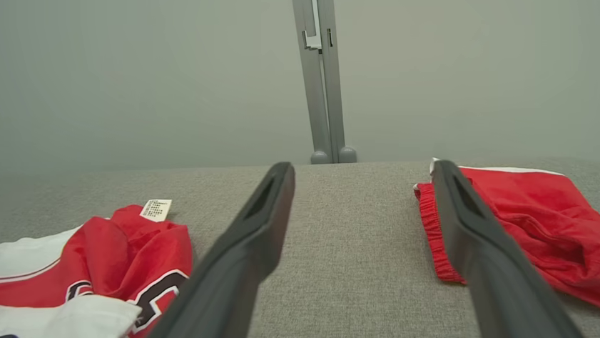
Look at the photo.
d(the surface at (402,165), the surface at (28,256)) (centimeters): 39.0
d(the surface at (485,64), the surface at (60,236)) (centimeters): 66.3
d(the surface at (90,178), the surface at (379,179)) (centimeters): 38.2
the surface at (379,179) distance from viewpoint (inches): 16.1
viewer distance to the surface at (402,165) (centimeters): 43.4
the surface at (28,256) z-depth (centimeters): 34.6
